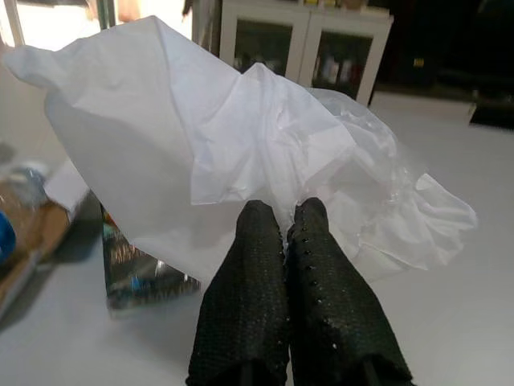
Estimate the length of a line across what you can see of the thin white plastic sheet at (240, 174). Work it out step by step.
Physical size ≈ 16.1 cm
Edges: (46, 95), (448, 259)
Apparent size = √((448 − 46)² + (259 − 95)²) = 434 px
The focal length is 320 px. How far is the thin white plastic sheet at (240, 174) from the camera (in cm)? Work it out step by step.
Depth = focal length × physical size ÷ apparent size = 320 × 16.1 ÷ 434 = 11.9 cm
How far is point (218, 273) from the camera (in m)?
0.067
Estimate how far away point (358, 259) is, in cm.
12.5
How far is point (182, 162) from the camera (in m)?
0.109
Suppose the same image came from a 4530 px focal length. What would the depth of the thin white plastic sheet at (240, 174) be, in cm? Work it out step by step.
Depth = focal length × physical size ÷ apparent size = 4530 × 16.1 ÷ 434 = 168.0 cm
